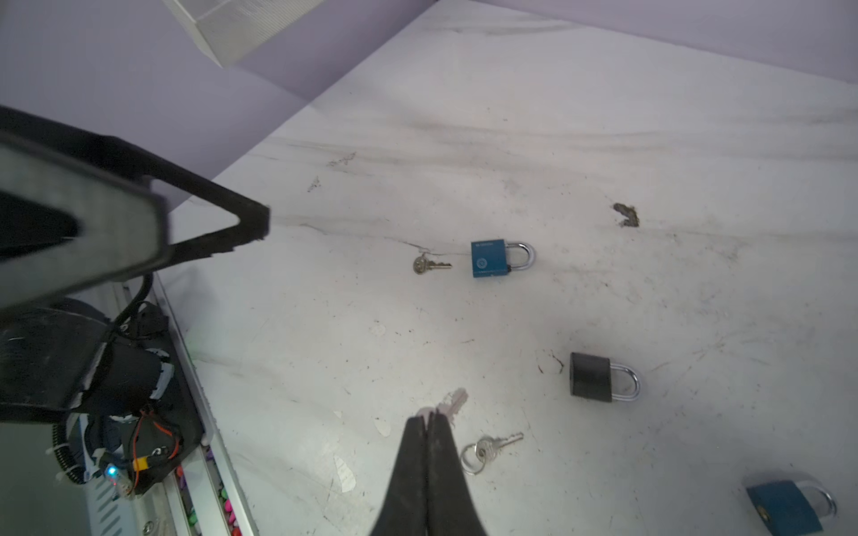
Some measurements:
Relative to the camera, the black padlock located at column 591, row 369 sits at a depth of 24.3 centimetres.
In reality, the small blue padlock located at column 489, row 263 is 3.6 centimetres wide.
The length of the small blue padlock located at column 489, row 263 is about 6.4 centimetres.
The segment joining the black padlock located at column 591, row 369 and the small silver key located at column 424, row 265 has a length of 18.0 centimetres.
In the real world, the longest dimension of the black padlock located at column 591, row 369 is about 5.6 centimetres.
